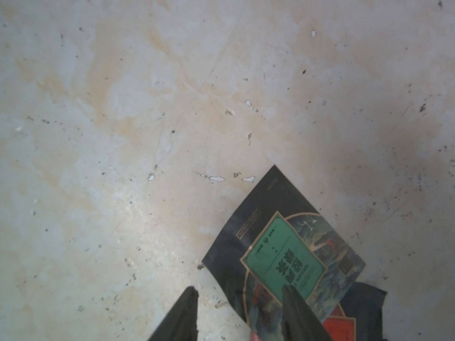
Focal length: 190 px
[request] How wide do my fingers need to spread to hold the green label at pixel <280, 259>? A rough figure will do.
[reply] ~0.05 metres.
